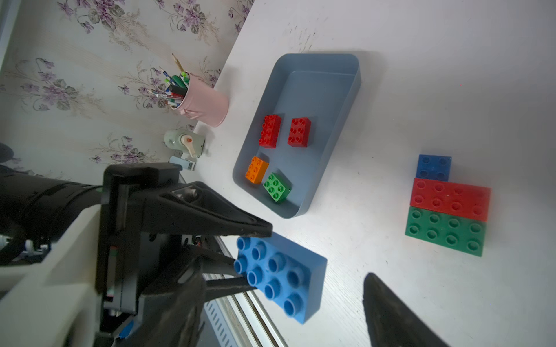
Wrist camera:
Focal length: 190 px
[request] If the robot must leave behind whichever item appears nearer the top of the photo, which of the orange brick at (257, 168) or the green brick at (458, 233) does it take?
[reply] the green brick
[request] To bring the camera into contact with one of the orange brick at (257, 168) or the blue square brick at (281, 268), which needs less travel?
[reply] the blue square brick
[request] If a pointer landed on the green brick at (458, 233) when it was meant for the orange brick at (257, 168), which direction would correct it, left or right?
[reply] left
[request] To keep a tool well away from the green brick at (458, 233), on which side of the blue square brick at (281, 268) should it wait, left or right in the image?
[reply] left
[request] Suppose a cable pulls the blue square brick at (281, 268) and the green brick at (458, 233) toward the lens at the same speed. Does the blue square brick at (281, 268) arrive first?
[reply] yes
